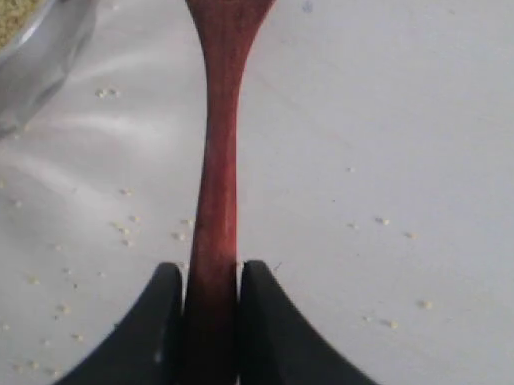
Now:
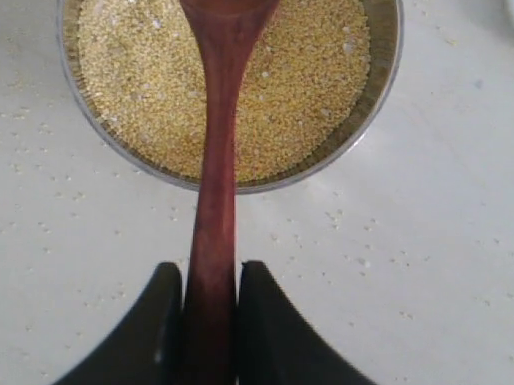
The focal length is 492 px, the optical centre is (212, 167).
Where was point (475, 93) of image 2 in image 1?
[306, 22]
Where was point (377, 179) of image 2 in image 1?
[185, 161]
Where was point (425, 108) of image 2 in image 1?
hidden
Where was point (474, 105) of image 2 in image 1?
[308, 38]
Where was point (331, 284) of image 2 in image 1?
hidden
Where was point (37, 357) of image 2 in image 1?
out of view
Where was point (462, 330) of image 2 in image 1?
hidden
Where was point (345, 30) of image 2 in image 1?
out of view
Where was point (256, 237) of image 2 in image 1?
[0, 284]
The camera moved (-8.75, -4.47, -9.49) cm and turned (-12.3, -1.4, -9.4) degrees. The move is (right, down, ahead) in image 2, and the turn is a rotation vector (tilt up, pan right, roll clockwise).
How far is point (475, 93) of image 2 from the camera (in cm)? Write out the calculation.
In image 1: (306, 22)
Lens distortion: small
Corrected for the turn = (306, 22) rotated by (12.3, 1.4, 9.4) degrees = (361, -82)
Disparity in y = -82 - 93 = -175 px
Pixels from centre = -82 - 167 = -249 px
Depth = (focal length * move down - pixels from centre * move ahead) / disparity = (492 * (-4.47) - (-249) * (-9.49)) / (-175) = (-2199.24 - 2363.01) / (-175) = -4562.25 / (-175) = 26.1 cm
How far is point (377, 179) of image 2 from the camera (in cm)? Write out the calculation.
In image 1: (185, 161)
Lens distortion: small
Corrected for the turn = (185, 161) rotated by (12.3, 1.4, 9.4) degrees = (207, 50)
Disparity in x = 207 - 377 = -170 px
Pixels from centre = 207 - 212 = -5 px
Depth = (focal length * move right - pixels from centre * move ahead) / disparity = (492 * (-8.75) - (-5) * (-9.49)) / (-170) = (-4305 - 47.45) / (-170) = -4352.45 / (-170) = 25.6 cm
